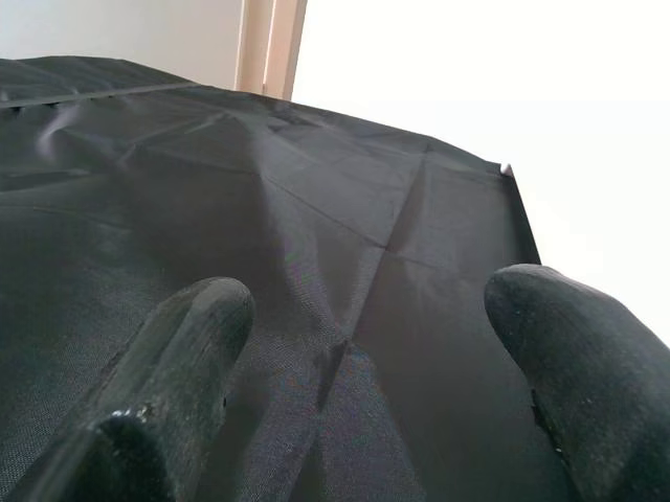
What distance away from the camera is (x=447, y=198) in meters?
0.358

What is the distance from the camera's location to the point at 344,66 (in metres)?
0.572

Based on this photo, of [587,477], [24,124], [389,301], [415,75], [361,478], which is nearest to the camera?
[587,477]

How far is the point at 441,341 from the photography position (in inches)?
6.96

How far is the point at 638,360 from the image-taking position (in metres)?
0.060

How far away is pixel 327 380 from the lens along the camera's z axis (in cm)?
14.4

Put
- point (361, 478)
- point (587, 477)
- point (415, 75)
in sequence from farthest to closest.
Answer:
point (415, 75) → point (361, 478) → point (587, 477)

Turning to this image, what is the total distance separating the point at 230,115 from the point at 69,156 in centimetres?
22.6

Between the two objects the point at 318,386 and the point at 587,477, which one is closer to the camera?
the point at 587,477

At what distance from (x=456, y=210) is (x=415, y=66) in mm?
291

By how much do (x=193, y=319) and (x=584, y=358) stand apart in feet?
0.214

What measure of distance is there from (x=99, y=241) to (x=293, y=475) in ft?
0.407

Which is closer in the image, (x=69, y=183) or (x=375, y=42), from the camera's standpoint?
(x=69, y=183)

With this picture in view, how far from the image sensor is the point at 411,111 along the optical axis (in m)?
0.564

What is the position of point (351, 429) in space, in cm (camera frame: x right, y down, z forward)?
(0.5, 5.7, 12.8)

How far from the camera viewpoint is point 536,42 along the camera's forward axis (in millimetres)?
497

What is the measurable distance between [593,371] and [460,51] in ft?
1.762

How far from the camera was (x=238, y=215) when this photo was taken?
231mm

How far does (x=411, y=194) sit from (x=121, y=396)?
309 mm

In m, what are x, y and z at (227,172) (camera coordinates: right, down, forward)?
(-0.072, -0.047, 0.287)

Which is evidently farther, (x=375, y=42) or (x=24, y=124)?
(x=375, y=42)

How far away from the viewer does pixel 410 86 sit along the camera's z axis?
0.554m

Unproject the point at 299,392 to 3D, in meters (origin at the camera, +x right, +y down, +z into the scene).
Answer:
(-0.011, 0.049, 0.137)
